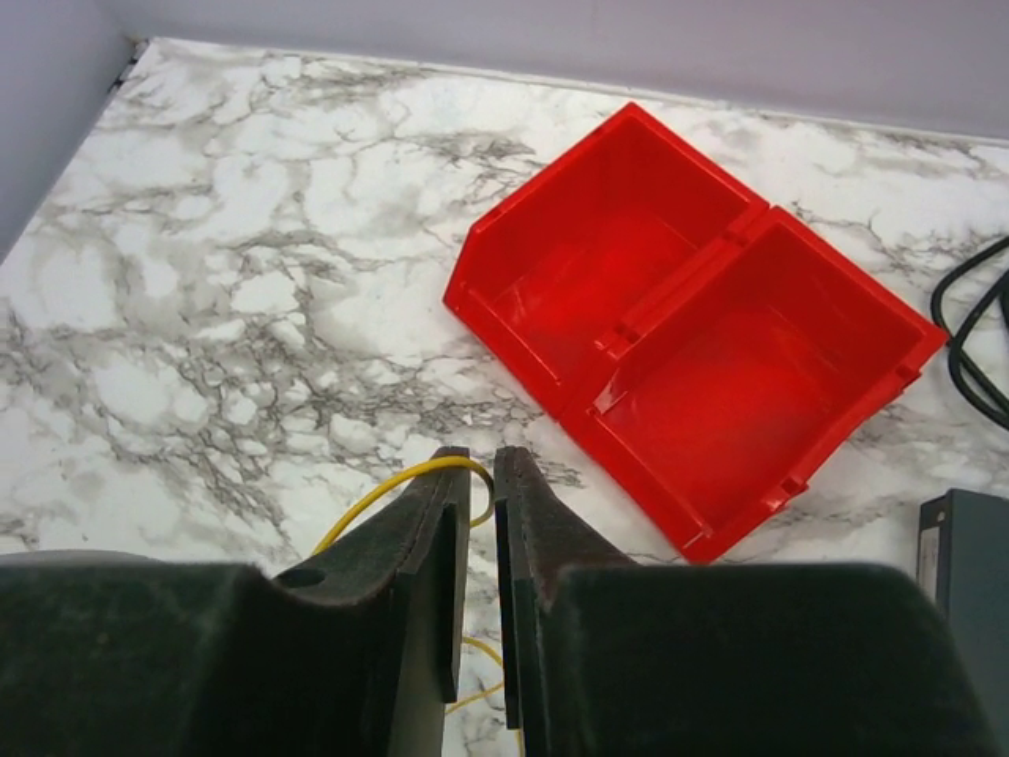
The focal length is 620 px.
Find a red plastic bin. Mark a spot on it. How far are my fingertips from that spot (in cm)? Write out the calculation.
Where the fingertips would meet: pixel (483, 463), depth ≈ 14.9 cm
Red plastic bin: pixel (705, 346), depth ≈ 42.2 cm
Forward = object depth - fingertip depth = 42.2 - 14.9 = 27.3 cm
Right of the fingertips ≈ 14.0 cm
Down from the fingertips ≈ -4.4 cm
Straight-line distance = √(forward² + right² + down²) = √(27.3² + 14.0² + (-4.4)²) = 31.0 cm
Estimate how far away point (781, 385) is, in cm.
40.5
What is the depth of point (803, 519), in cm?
37.6
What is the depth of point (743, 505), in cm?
33.4
